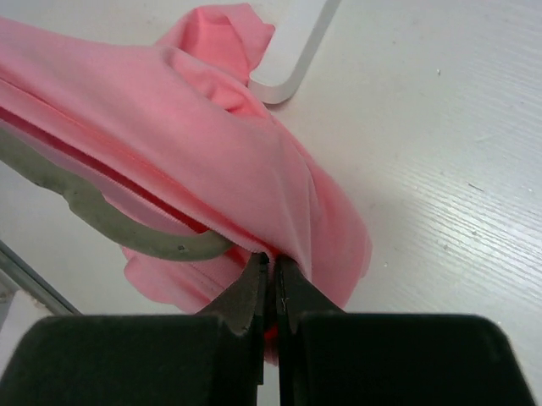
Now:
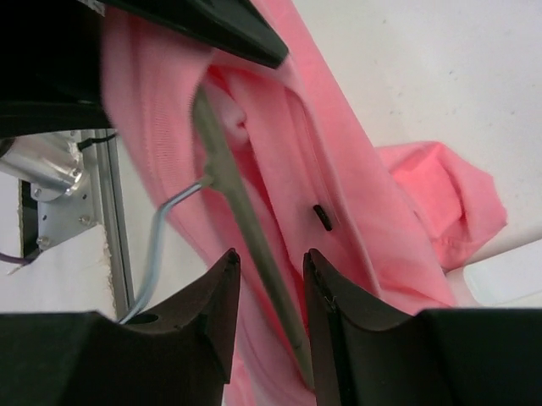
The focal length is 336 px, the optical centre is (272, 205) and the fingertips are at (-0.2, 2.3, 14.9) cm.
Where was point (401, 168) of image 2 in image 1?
[188, 47]
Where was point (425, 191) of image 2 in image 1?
[214, 52]
